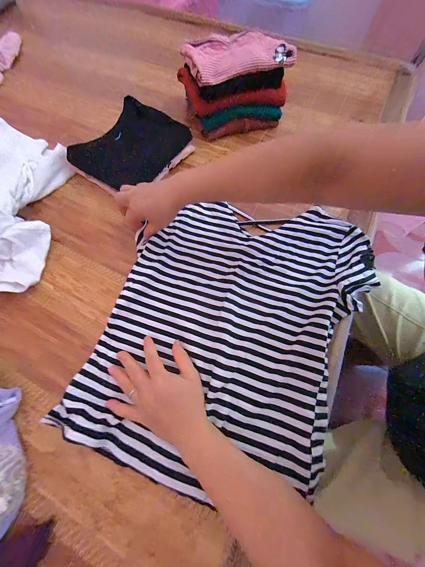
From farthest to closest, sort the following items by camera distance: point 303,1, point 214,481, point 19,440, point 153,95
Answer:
point 303,1 → point 153,95 → point 19,440 → point 214,481

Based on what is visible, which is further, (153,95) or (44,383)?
(153,95)

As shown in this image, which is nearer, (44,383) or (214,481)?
(214,481)

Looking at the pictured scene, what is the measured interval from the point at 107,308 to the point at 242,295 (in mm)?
233

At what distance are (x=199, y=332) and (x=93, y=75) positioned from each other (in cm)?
78.5

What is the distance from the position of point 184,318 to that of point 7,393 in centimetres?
26.7

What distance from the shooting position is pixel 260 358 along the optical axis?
306mm

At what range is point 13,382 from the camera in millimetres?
299

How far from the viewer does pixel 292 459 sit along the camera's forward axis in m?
0.260

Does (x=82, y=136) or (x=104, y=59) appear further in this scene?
(x=104, y=59)

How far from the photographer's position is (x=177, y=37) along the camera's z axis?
724 mm

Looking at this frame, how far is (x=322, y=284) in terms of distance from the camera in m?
0.344

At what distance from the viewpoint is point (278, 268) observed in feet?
1.181

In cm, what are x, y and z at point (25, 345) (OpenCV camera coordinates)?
(-30.8, 10.2, 32.7)

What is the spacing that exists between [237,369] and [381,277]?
0.420 meters

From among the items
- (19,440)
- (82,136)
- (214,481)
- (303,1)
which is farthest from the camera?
(303,1)

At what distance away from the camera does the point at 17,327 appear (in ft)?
1.108

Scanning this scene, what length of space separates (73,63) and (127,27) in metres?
0.316

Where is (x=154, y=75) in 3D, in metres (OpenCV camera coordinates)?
(-0.167, -0.598, 0.569)

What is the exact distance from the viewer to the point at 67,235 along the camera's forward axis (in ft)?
1.289

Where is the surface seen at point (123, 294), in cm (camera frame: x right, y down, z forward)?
(-14.6, 1.9, 32.6)

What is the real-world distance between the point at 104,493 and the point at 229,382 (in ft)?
0.689

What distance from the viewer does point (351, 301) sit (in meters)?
0.317
